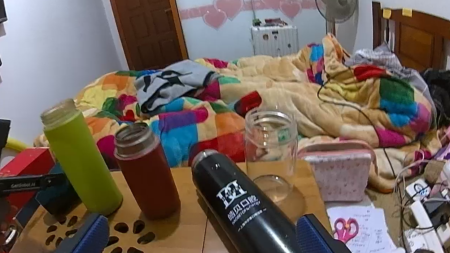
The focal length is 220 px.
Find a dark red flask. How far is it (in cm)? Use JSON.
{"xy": [148, 174], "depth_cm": 26.1}
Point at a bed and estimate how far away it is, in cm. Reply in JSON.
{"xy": [278, 95], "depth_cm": 58.7}
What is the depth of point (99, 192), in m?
0.303
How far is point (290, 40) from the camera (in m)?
1.472
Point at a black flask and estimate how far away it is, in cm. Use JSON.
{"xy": [249, 218], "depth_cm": 20.6}
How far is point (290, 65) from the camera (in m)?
0.886
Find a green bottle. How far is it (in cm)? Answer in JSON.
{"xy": [81, 160], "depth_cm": 27.3}
